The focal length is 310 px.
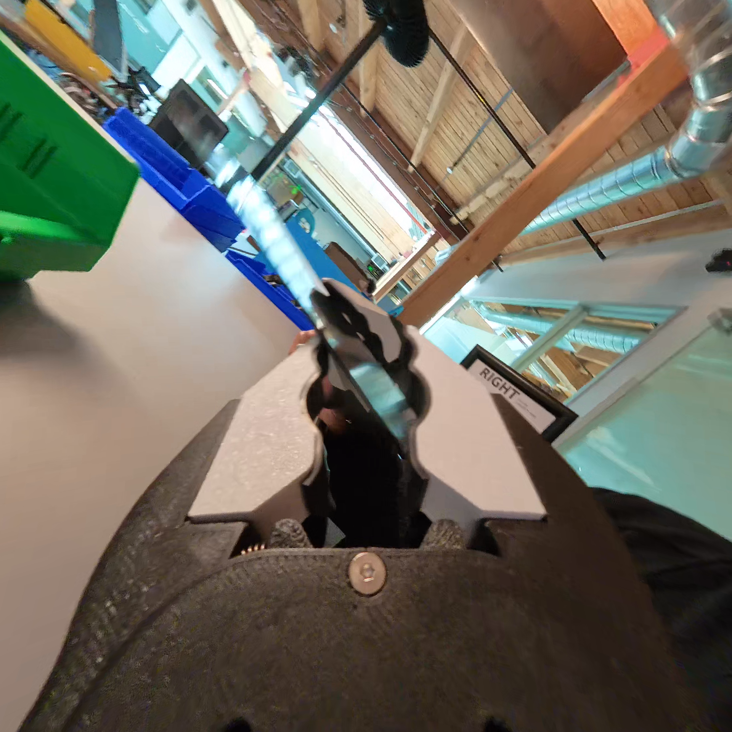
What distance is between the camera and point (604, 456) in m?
1.805

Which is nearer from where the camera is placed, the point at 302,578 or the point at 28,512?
the point at 302,578

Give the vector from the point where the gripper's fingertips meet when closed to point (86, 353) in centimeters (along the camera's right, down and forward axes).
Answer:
(-17.6, 0.9, 4.1)

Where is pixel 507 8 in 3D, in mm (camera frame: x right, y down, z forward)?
(754, -1901, 1635)

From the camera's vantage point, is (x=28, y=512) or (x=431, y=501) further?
(x=28, y=512)

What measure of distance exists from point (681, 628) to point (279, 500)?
13.49 inches

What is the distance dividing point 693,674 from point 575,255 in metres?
4.530

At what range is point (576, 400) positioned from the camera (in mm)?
2089

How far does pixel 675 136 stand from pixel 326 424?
2.368 m

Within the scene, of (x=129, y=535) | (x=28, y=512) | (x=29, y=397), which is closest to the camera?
(x=129, y=535)

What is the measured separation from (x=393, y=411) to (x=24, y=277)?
250 millimetres

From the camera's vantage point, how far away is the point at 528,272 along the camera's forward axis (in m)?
4.530

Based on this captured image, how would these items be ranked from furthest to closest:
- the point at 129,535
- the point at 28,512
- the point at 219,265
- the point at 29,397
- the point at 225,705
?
the point at 219,265 → the point at 29,397 → the point at 28,512 → the point at 129,535 → the point at 225,705

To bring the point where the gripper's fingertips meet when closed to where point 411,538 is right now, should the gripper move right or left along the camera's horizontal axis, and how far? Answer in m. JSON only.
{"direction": "right", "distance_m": 0.048}

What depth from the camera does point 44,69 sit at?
9.090 ft

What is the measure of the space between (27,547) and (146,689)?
121 millimetres

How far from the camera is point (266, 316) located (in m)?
0.522

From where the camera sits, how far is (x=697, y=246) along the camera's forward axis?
7.514 ft

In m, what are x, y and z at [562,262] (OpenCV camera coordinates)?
(2.483, -1.300, 3.872)

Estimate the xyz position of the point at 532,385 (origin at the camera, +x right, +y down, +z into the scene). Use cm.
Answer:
(32.2, 3.7, 59.5)

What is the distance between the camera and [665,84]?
4.891 feet

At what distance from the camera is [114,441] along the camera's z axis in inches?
6.49

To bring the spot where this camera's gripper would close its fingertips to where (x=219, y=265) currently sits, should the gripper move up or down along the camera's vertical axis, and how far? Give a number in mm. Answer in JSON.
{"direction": "up", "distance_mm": 158}

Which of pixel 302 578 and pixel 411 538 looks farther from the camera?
pixel 411 538

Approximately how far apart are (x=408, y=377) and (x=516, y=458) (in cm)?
17.5

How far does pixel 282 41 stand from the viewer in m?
4.785

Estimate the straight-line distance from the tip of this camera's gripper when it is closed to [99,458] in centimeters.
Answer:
14.7
